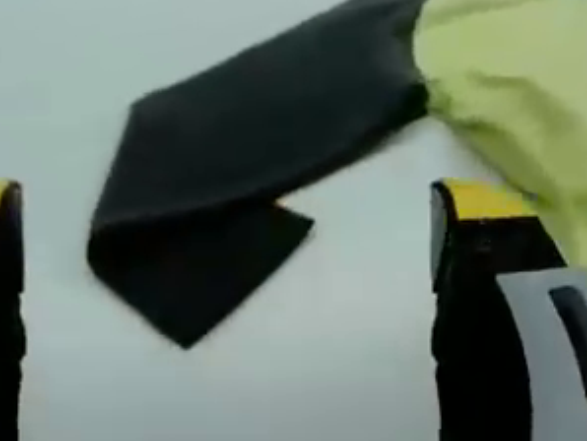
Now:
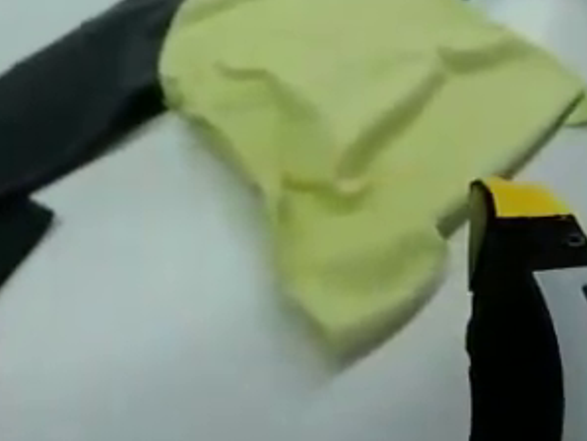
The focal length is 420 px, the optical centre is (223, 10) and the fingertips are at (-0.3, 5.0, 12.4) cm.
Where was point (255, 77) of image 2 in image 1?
[510, 86]
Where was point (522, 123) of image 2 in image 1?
out of view
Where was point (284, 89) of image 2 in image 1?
[546, 99]
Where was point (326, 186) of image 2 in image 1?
out of view
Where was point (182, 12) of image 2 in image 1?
[425, 15]
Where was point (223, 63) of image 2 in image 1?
[477, 70]
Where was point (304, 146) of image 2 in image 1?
[569, 158]
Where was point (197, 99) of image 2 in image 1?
[468, 102]
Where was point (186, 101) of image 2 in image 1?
[453, 104]
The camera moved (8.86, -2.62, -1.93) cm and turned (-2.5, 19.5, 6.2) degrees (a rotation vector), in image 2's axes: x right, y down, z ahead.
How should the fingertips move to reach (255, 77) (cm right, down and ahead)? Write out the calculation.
Match in image 1: (510, 86)
Lens distortion: too large to triangulate
Depth by eye ≈ 30.7 cm
Right of the camera = (x − centre x) × depth ÷ focal length = (255 − 223) × 30.7 ÷ 420 = 2.3 cm
Down from the camera = (y − centre y) × depth ÷ focal length = (77 − 10) × 30.7 ÷ 420 = 4.9 cm
From the fingertips = (right, down, depth) − fingertips = (2.3, 4.9, 30.7) − (-0.3, 5.0, 12.4) = (2.6, -0.1, 18.3) cm
Would the fingertips close on that exact spot? no
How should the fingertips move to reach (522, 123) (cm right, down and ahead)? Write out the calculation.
Match in image 1: out of view, so can't triangulate
Depth by eye ≈ 25.4 cm
Right of the camera ≈ 23.0 cm
Down from the camera ≈ 8.7 cm
From the fingertips = (right, down, depth) − fingertips = (23.0, 8.7, 25.4) − (-0.3, 5.0, 12.4) = (23.3, 3.7, 13.0) cm
Would the fingertips close on that exact spot? no
